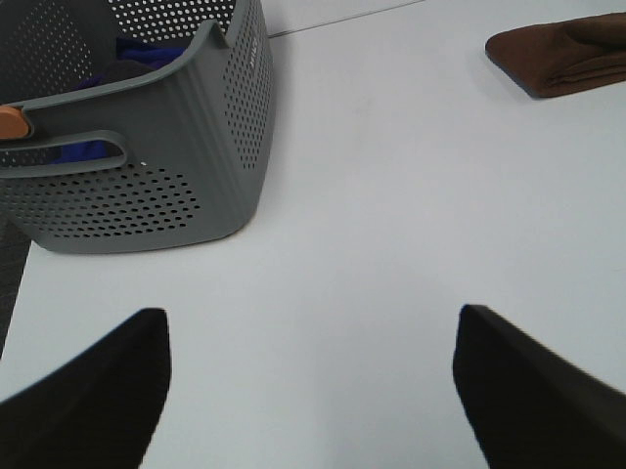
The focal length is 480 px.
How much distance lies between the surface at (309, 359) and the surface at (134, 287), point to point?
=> 18.4 centimeters
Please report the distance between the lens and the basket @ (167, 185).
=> 38.4 centimeters
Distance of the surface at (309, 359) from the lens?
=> 38.0 centimeters
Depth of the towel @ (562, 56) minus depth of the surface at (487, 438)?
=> 40.7 centimeters
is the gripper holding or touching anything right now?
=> no, it doesn't look like it's holding anything.
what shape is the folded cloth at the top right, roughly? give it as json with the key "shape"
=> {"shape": "rectangular"}
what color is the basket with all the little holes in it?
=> the basket is dark grey.
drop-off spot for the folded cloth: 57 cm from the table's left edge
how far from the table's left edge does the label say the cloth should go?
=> 57 cm
